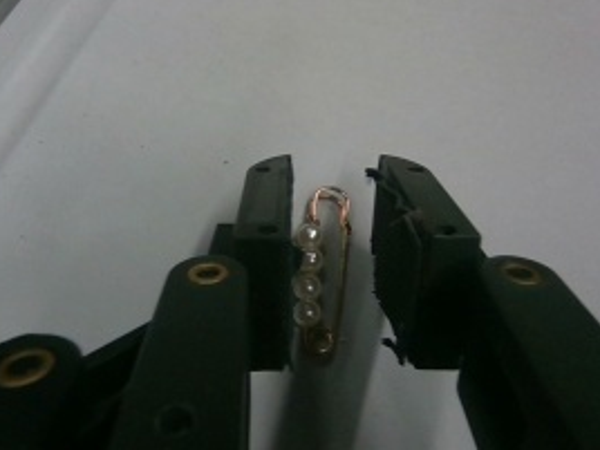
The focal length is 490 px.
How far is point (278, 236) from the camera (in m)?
0.073
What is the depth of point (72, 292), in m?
0.101
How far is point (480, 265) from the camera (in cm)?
7.1
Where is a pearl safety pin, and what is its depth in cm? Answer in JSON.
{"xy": [319, 334], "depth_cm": 10.2}
